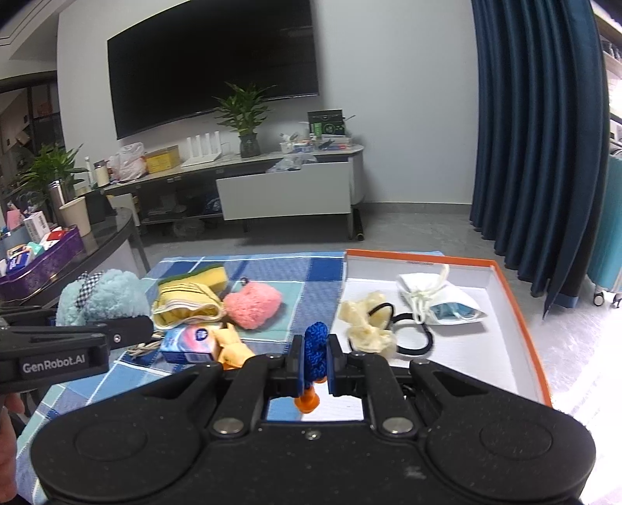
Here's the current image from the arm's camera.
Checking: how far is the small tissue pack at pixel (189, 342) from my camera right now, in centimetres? 32.0 cm
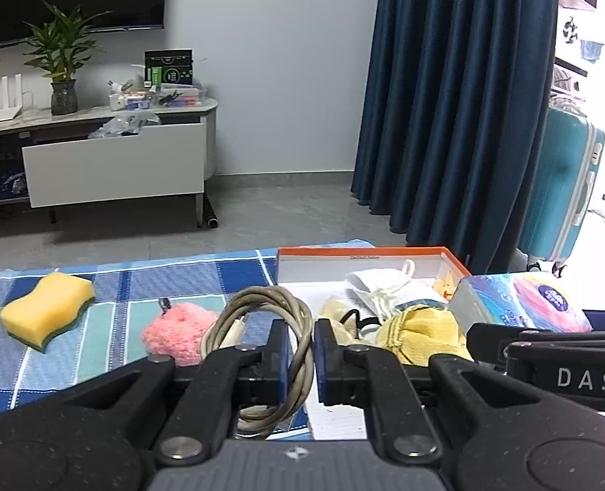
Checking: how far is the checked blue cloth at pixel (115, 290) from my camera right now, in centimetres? 45.2 cm
